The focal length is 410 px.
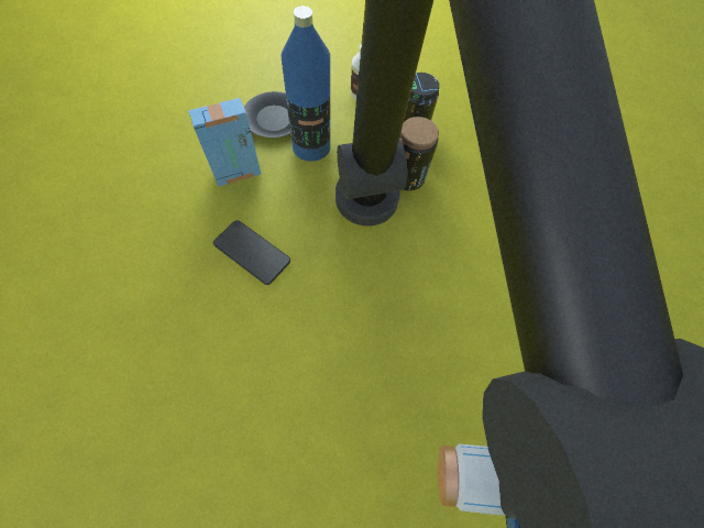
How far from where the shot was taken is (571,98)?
0.21m

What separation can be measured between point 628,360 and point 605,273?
4.4 cm

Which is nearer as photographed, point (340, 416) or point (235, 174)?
point (340, 416)

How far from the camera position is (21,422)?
0.66m

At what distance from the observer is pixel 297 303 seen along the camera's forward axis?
769mm

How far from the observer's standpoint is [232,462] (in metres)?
0.65

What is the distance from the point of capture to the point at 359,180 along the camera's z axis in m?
0.73

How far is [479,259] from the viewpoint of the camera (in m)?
0.83

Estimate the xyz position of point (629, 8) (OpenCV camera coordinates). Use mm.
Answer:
(826, -761, 1212)

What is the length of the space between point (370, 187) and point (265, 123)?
361 millimetres

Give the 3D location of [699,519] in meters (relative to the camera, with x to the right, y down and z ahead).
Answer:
(0.159, 0.117, 0.187)

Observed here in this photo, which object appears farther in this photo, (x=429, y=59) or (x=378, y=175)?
(x=429, y=59)

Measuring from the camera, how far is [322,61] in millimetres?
705

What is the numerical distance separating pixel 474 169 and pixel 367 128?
390 millimetres

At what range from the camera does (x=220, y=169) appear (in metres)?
0.83

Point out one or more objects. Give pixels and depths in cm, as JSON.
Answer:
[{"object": "box", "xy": [227, 141], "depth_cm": 77.3}, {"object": "plate", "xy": [268, 114], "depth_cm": 96.2}, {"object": "bottle", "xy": [307, 88], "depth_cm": 73.3}, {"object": "phone", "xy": [252, 252], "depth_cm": 80.1}]

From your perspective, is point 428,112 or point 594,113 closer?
point 594,113

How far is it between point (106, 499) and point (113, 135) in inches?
28.84
